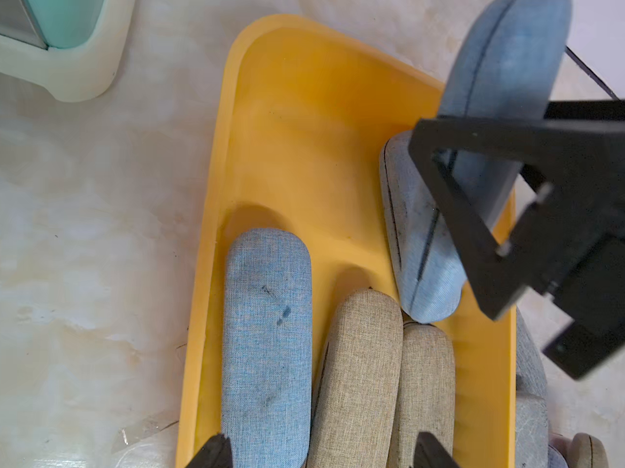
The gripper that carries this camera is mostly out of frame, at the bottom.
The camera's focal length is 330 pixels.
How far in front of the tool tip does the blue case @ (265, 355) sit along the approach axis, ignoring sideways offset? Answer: Around 101 mm.
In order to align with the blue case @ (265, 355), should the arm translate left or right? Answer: Left.
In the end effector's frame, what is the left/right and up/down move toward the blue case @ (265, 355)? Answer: 31 mm to the left; 50 mm down.
